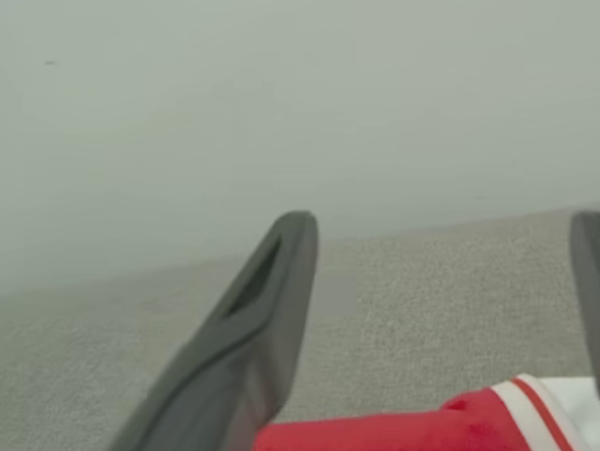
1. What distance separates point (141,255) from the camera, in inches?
30 inches
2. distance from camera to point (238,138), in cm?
65 centimetres
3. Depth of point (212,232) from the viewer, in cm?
72 centimetres
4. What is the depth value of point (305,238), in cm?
10 centimetres
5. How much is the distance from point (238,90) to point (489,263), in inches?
13 inches
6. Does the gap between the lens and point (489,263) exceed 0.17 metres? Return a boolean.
true
